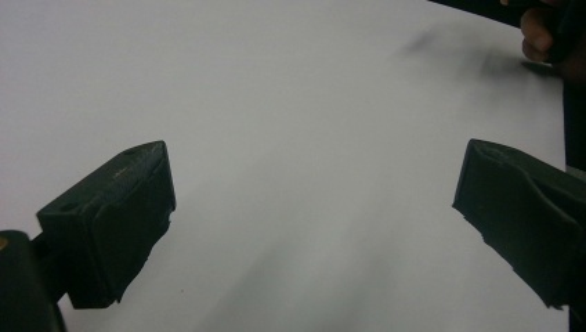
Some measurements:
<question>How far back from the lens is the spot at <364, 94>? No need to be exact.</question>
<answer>10 inches.</answer>
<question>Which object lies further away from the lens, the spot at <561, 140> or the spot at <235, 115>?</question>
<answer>The spot at <561, 140>.</answer>
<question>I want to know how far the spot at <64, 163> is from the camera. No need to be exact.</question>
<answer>6 inches.</answer>
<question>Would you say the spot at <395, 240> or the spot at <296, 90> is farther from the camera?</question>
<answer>The spot at <296, 90>.</answer>
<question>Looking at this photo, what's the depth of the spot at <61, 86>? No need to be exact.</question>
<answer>8 inches.</answer>
